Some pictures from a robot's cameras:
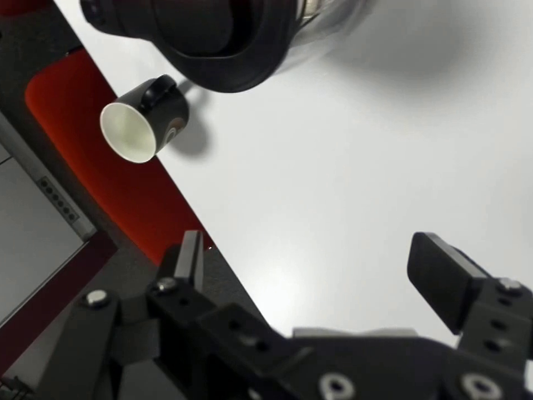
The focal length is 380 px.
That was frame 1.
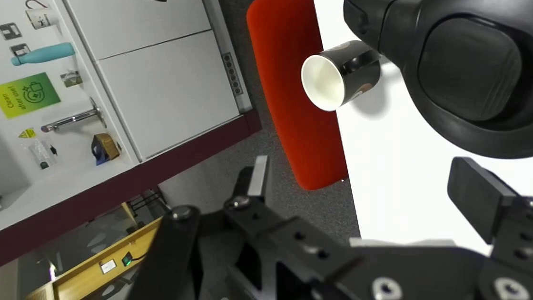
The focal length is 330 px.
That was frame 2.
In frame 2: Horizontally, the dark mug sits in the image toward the right.
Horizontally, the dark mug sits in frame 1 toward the left.
